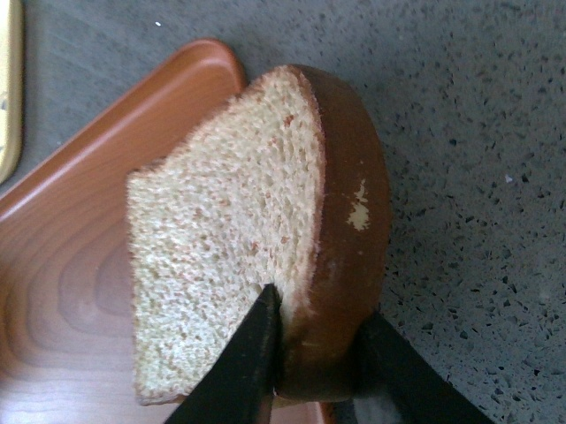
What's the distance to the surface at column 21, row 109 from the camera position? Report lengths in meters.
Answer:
I'd say 0.323 m.
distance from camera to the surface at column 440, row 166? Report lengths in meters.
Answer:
0.128 m.
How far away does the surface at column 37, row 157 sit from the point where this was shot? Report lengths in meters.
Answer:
It's about 0.293 m away.
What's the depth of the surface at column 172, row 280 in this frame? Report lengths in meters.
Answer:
Its depth is about 0.152 m.
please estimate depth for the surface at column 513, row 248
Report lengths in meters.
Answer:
It's roughly 0.113 m from the lens.
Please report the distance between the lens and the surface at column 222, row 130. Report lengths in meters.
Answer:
Its depth is about 0.137 m.
